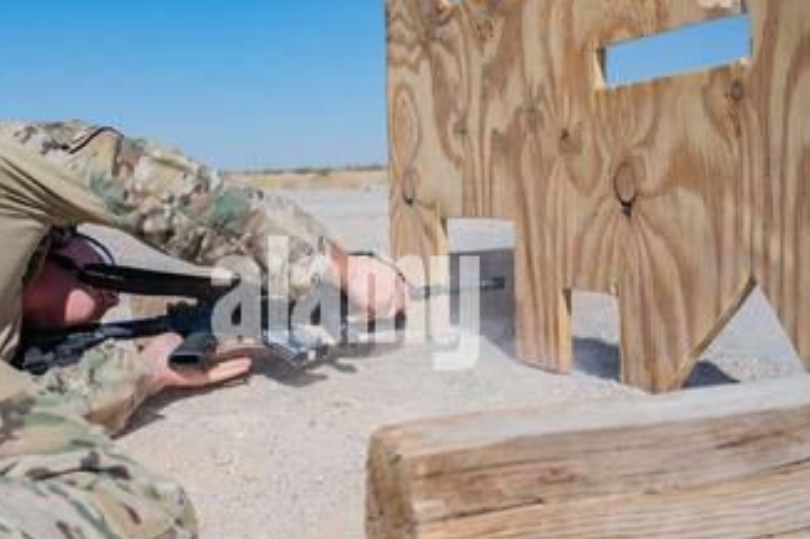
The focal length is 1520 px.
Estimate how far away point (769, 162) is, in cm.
230.7
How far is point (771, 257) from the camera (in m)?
2.323
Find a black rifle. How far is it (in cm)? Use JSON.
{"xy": [175, 321], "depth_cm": 283.0}
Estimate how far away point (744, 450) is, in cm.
182.4
